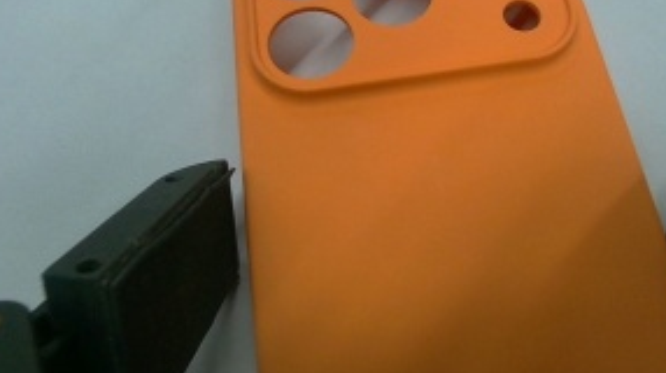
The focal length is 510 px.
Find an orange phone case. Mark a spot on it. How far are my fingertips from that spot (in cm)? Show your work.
Where the fingertips would meet: pixel (444, 182), depth: about 11.2 cm
Orange phone case: pixel (429, 189), depth: about 8.4 cm
Forward = object depth - fingertip depth = 8.4 - 11.2 = -2.8 cm
Right of the fingertips: about -0.5 cm
Down from the fingertips: about 0.0 cm
Total distance = sqrt(forward^2 + right^2 + down^2) = sqrt((-2.8)^2 + (-0.5)^2 + 0.0^2) = 2.8 cm
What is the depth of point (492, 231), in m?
0.08
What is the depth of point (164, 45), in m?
0.11
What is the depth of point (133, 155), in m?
0.10
